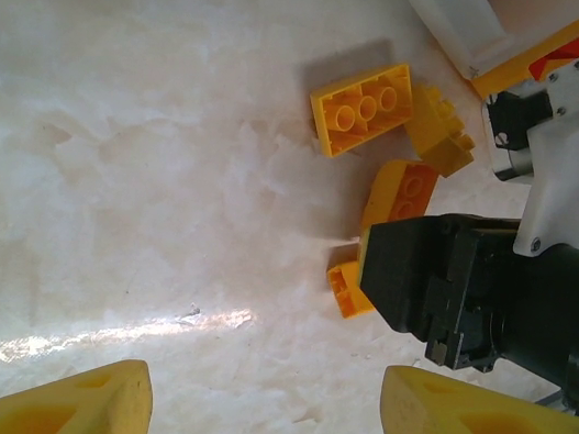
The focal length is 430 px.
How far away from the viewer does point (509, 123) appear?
0.192 m

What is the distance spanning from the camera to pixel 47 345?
0.605ft

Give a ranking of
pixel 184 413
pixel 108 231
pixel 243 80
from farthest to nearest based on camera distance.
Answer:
pixel 184 413 > pixel 243 80 > pixel 108 231

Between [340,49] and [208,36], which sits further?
[340,49]

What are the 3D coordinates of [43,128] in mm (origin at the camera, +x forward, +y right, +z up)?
(165, -97, 35)

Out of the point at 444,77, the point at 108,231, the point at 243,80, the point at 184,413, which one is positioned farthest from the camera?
the point at 444,77

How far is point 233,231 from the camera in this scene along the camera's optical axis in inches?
8.96

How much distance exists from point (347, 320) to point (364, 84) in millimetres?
155

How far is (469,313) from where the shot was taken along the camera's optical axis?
0.180m

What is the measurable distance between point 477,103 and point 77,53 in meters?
0.271

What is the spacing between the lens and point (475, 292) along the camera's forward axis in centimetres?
17.9

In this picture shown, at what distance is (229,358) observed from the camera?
245 mm

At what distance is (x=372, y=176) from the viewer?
0.279 meters

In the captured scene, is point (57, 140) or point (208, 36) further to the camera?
point (208, 36)

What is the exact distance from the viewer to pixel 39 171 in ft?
0.549

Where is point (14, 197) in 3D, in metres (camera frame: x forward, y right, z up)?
(0.164, -0.109, 0.008)

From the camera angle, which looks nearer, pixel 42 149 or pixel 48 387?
pixel 48 387

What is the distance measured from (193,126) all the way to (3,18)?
0.083m

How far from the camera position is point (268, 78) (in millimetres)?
219

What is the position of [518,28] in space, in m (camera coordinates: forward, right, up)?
(0.247, 0.126, 0.105)

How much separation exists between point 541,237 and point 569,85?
60mm

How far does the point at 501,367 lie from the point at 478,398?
44.2cm

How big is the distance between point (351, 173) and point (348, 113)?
0.048 metres
